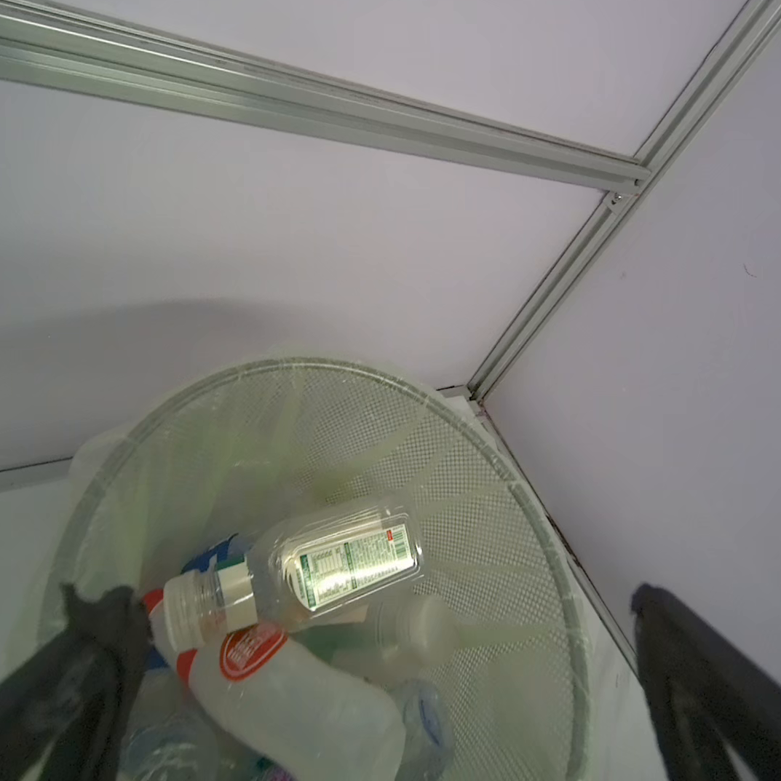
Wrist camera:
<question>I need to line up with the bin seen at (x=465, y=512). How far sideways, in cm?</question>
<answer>Right: 4.8 cm</answer>
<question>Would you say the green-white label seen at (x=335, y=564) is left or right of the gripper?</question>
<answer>Left</answer>
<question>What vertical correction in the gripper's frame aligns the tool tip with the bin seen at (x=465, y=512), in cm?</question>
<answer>Down: 16.8 cm</answer>
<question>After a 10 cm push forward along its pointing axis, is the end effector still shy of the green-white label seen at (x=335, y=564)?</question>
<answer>Yes</answer>
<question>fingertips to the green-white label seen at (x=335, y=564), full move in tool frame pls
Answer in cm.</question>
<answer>Left: 3.8 cm, down: 17.2 cm, forward: 15.4 cm</answer>
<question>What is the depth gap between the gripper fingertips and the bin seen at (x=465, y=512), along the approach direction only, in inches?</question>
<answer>Roughly 7.5 in</answer>
